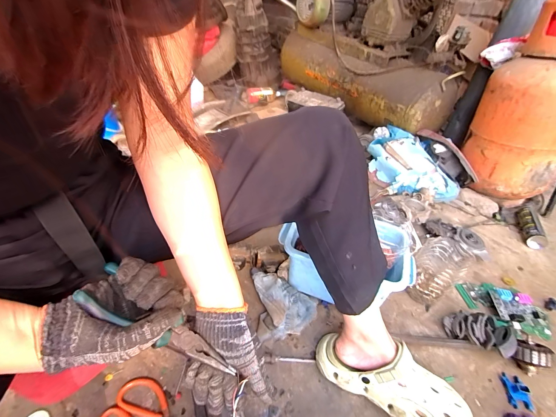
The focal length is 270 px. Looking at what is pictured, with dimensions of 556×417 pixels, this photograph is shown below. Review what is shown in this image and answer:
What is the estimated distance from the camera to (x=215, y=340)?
1.034 ft

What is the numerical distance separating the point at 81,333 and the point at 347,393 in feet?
1.580

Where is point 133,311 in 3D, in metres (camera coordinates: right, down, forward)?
(-0.162, 0.115, 0.301)

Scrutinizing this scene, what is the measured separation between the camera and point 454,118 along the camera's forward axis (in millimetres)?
1287

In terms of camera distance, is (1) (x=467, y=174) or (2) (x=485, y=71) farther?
(2) (x=485, y=71)

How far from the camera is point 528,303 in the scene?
682mm

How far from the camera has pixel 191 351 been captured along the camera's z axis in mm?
301

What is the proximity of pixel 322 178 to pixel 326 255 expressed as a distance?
0.429 feet

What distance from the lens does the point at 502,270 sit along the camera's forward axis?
0.793m

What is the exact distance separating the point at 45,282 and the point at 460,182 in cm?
122.7

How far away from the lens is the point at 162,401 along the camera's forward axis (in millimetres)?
475

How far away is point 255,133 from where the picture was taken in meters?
0.347

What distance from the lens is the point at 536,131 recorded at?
2.869 feet

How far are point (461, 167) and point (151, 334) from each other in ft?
3.708

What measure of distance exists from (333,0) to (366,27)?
250 mm

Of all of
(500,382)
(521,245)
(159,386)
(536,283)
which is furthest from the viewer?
(521,245)

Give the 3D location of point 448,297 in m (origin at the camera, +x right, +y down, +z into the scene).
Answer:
(0.438, 0.227, 0.689)

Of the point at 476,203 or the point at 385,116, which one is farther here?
the point at 385,116

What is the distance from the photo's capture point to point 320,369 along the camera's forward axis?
1.744 ft

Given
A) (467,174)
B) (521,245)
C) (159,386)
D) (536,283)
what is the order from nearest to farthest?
(159,386) < (536,283) < (521,245) < (467,174)

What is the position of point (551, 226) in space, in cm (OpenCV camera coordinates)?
(98.3, 6.4, 96.5)

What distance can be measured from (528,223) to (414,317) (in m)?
0.625

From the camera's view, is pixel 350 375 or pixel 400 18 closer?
pixel 350 375
